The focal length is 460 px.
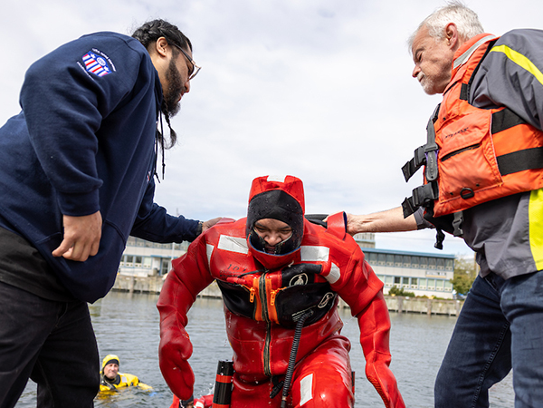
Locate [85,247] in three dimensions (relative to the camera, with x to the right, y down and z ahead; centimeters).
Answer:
(-78, 19, 193)

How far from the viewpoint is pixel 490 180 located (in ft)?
6.81

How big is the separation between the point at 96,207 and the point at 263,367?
2093mm

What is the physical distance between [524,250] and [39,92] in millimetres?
2037

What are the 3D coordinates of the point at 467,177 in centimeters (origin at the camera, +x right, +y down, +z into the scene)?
(93, -13, 218)

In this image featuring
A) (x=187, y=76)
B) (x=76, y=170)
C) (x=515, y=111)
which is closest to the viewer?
(x=76, y=170)

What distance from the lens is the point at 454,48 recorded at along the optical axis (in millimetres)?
2713

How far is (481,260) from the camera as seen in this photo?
91.3 inches

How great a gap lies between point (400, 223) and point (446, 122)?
105cm

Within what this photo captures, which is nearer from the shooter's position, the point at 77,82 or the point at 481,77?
the point at 77,82

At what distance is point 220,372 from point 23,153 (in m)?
2.32

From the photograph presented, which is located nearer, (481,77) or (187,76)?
(481,77)

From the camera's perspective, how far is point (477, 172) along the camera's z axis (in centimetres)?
213

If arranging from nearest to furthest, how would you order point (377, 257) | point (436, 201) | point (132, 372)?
point (436, 201) → point (132, 372) → point (377, 257)

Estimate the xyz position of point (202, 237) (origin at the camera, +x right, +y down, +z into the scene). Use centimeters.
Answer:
(-55, 26, 366)

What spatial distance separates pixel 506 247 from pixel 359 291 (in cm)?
159

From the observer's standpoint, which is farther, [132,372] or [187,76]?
[132,372]

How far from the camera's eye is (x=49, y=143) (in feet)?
5.60

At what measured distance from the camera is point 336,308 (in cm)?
378

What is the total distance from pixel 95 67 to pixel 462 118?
1.72m

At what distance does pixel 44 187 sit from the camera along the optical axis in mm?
1913

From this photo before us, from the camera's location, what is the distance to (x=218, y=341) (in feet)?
61.8

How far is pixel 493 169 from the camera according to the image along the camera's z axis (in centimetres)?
206
